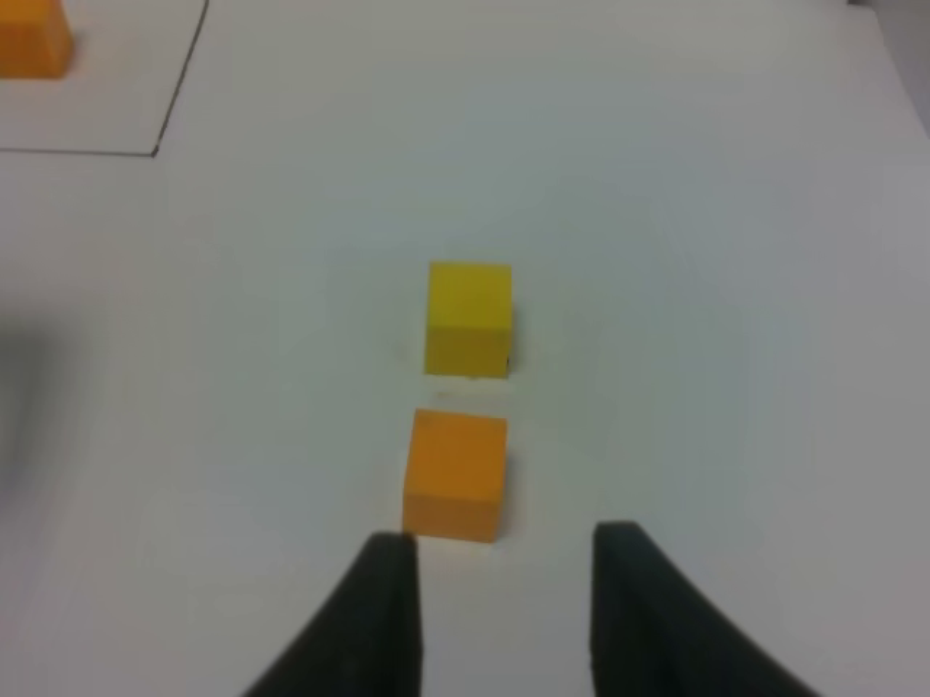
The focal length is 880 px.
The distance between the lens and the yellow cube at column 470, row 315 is 41.5 centimetres.
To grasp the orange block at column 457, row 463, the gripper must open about 3.9 centimetres.
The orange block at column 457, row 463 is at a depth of 36.6 centimetres.
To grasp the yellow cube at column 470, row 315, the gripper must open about 4.0 centimetres.
